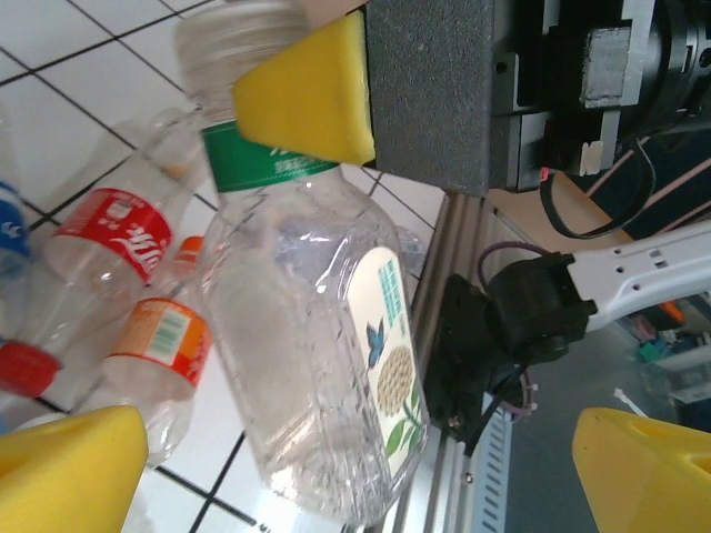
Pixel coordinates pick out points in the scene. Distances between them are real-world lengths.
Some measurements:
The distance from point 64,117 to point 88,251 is 6.6 in.
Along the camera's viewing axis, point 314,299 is 4.9 in out.
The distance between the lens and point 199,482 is 11.0 in.
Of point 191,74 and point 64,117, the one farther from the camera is point 64,117.
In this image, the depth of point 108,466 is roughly 3.2 in.
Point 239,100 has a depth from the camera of 4.5 in.
